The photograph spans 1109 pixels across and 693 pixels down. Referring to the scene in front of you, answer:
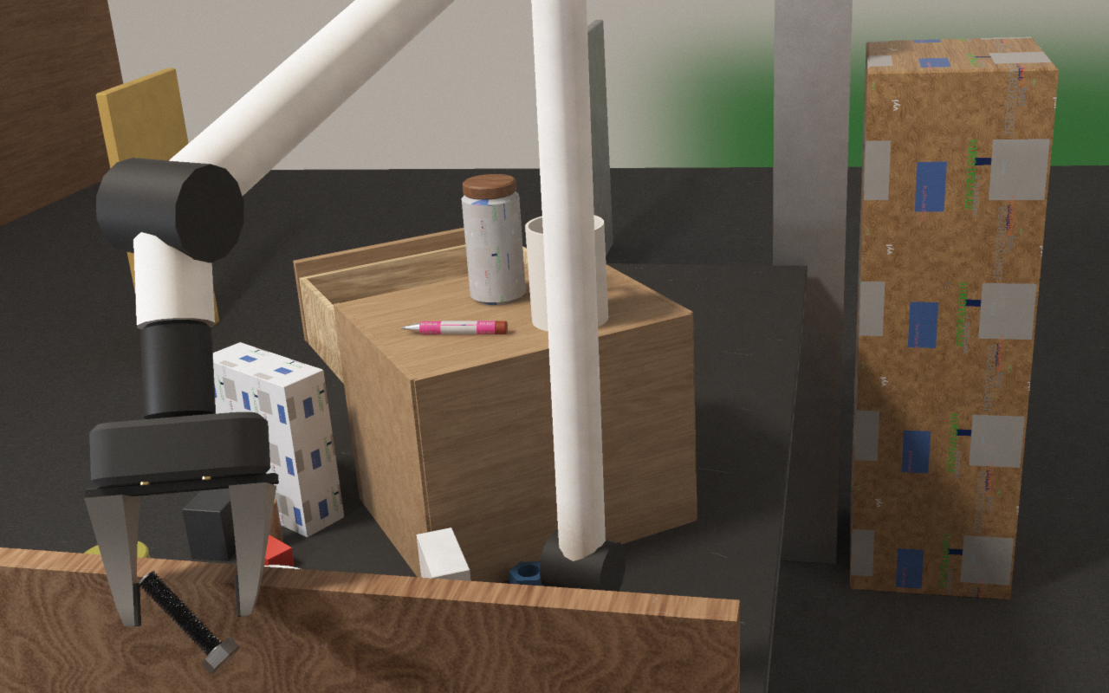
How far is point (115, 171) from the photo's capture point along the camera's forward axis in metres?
0.732

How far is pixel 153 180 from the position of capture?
0.714 meters

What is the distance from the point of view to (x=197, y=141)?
74.7 centimetres

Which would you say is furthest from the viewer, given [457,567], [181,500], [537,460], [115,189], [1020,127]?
[181,500]

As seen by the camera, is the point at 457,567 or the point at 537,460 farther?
the point at 537,460

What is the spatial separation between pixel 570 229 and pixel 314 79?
1.011ft

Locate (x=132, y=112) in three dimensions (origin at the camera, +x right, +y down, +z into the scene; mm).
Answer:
(-1233, -684, 3635)

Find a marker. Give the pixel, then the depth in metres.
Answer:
(459, 327), 1.374 metres

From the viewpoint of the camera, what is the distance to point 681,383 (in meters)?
1.423

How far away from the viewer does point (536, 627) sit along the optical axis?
0.689 metres

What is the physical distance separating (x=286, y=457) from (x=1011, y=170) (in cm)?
134.4

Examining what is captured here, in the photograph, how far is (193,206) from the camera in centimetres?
71.3

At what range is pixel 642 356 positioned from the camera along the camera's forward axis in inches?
54.60

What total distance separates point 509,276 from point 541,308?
9.5cm

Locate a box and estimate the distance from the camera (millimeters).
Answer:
[290, 430], 1462 millimeters

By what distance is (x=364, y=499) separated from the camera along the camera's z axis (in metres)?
1.578

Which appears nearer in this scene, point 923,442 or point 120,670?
point 120,670

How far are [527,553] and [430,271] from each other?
0.529 m

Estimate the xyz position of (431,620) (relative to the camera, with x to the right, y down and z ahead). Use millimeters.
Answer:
(-70, 155, 703)
